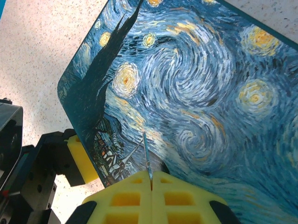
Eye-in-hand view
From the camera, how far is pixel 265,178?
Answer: Pixel 265,178 sits about 7.5 centimetres away.
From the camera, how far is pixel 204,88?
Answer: Pixel 204,88 sits about 9.1 centimetres away.
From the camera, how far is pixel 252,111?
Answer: Pixel 252,111 sits about 7.9 centimetres away.
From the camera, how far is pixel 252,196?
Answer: Pixel 252,196 sits about 7.7 centimetres away.
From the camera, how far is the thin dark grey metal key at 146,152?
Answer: The thin dark grey metal key at 146,152 sits about 10.6 centimetres away.
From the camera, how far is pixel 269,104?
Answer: Pixel 269,104 sits about 7.6 centimetres away.
